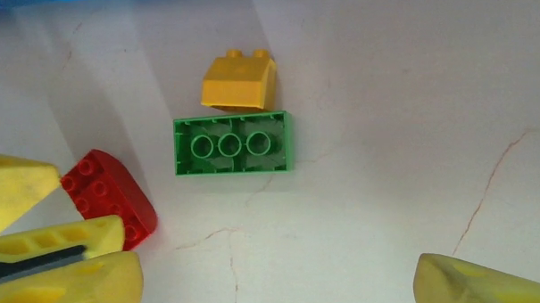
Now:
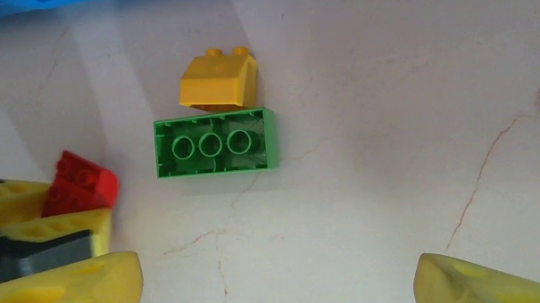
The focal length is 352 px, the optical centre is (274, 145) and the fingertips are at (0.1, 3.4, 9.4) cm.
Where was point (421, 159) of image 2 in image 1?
[432, 167]
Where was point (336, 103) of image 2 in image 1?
[352, 109]
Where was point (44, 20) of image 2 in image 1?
[58, 12]
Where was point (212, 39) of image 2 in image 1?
[232, 40]
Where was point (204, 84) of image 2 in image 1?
[228, 86]
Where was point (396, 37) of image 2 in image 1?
[414, 48]
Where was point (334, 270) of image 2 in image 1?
[343, 270]
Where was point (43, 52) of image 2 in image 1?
[57, 44]
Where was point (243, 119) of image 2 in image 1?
[261, 121]
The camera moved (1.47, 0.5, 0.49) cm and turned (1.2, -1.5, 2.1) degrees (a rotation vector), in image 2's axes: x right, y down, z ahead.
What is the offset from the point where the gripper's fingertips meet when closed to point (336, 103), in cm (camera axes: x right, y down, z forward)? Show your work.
Match in image 1: (352, 109)
Lens distortion: small
With the camera's turn undone = (352, 109) rotated by (-1.2, 1.5, -2.1) degrees = (360, 113)
Shift in x = 360 - 336 = 24 px
Pixels from centre = 360 - 274 = 86 px
Depth = (focal length × move right - pixels from centre × move ahead) / shift = (352 × 1.47 - 86 × 0.49) / 24 = (517.44 - 42.14) / 24 = 475.3 / 24 = 19.8 cm
Right of the camera = (x - centre x) × depth / focal length = (336 - 274) × 19.8 / 352 = 3.5 cm
Down from the camera = (y - centre y) × depth / focal length = (103 - 145) × 19.8 / 352 = -2.4 cm
Offset = (right, down, depth) - fingertips = (3.5, -2.4, 19.8) - (0.1, 3.4, 9.4) = (3.4, -5.8, 10.4) cm
Is that point where the fingertips would close? no
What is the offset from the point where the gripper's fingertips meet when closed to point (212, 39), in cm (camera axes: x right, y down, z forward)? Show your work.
Match in image 1: (232, 40)
Lens distortion: small
With the camera's turn undone = (232, 40) rotated by (-1.2, 1.5, -2.1) degrees = (238, 50)
Shift in x = 238 - 212 = 26 px
Pixels from centre = 238 - 274 = -36 px
Depth = (focal length × move right - pixels from centre × move ahead) / shift = (352 × 1.47 - (-36) × 0.49) / 26 = (517.44 - (-17.64)) / 26 = 535.08 / 26 = 20.6 cm
Right of the camera = (x - centre x) × depth / focal length = (212 - 274) × 20.6 / 352 = -3.6 cm
Down from the camera = (y - centre y) × depth / focal length = (39 - 145) × 20.6 / 352 = -6.2 cm
Offset = (right, down, depth) - fingertips = (-3.6, -6.2, 20.6) - (0.1, 3.4, 9.4) = (-3.7, -9.6, 11.2) cm
Is that point where the fingertips would close? no
